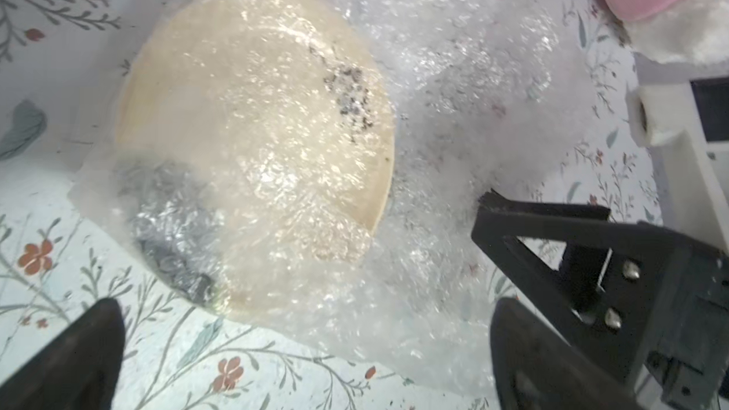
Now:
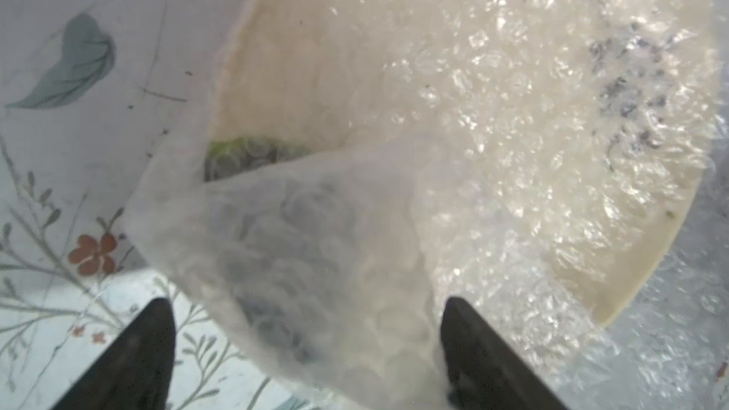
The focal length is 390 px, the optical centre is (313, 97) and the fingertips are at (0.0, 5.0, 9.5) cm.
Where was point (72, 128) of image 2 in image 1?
[19, 171]
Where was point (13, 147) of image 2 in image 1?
out of view
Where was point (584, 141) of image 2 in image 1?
[332, 127]
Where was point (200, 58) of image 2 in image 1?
[101, 116]
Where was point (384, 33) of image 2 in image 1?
[204, 83]
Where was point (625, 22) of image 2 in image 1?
[334, 64]
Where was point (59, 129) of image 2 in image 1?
[11, 172]
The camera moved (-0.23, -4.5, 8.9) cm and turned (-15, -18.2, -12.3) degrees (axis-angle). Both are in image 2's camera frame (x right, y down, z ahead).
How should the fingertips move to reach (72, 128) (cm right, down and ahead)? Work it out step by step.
In image 1: (19, 171)
Lens distortion: small
Corrected for the turn = (19, 171) rotated by (15, 18.2, 12.3) degrees = (182, 22)
Shift in x = 182 - 72 = 110 px
Pixels from centre = 182 - 313 = -131 px
Depth = (focal length × move right - pixels from centre × move ahead) / shift = (390 × (-0.23) - (-131) × 8.9) / 110 = (-89.7 - (-1165.9)) / 110 = 1076.2 / 110 = 9.8 cm
Right of the camera = (x - centre x) × depth / focal length = (72 - 313) × 9.8 / 390 = -6.1 cm
Down from the camera = (y - centre y) × depth / focal length = (128 - 97) × 9.8 / 390 = 0.8 cm
From the fingertips = (right, down, depth) - fingertips = (-6.1, 0.8, 9.8) - (0.0, 5.0, 9.5) = (-6.1, -4.2, 0.3) cm
Between the fingers? no
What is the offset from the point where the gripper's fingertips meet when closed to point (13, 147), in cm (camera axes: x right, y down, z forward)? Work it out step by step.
In image 1: out of view, so can't triangulate
Estimated depth ≈ 9.5 cm
Right of the camera = (x - centre x) × depth / focal length = (13 - 313) × 9.5 / 390 = -7.3 cm
Down from the camera = (y - centre y) × depth / focal length = (147 - 97) × 9.5 / 390 = 1.2 cm
From the fingertips = (right, down, depth) - fingertips = (-7.3, 1.2, 9.5) - (0.0, 5.0, 9.5) = (-7.3, -3.8, 0.0) cm
Between the fingers? no
